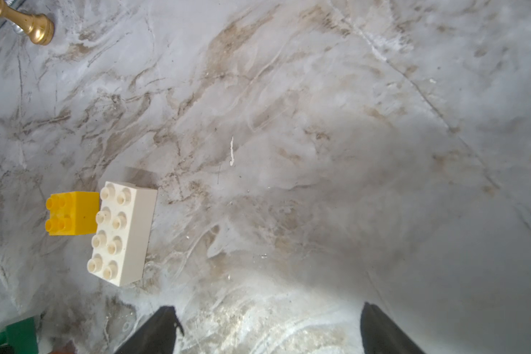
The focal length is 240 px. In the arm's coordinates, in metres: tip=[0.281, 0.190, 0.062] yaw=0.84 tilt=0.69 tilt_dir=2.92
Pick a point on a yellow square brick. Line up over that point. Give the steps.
Yellow square brick: at (74, 207)
Going straight down, the gripper lands at: (303, 284)
Offset right in the image ≈ -0.174 m
Offset up in the image ≈ 0.041 m
Image right, in the arm's axes = (cos(yaw), sin(yaw)) = (cos(0.84), sin(0.84)) = (0.667, 0.745)
Image up, in the arm's axes = (-sin(yaw), cos(yaw)) = (-0.745, 0.667)
Move = offset right × image right + offset up × image up = -0.174 × (0.667, 0.745) + 0.041 × (-0.745, 0.667) = (-0.147, -0.102) m
Goal = tip + move = (0.281, 0.190) + (-0.147, -0.102) = (0.134, 0.088) m
Distance to move = √((-0.147)² + (-0.102)²) = 0.179 m
Lined up to begin with (within 0.02 m)? 0.179 ≥ 0.02, so no
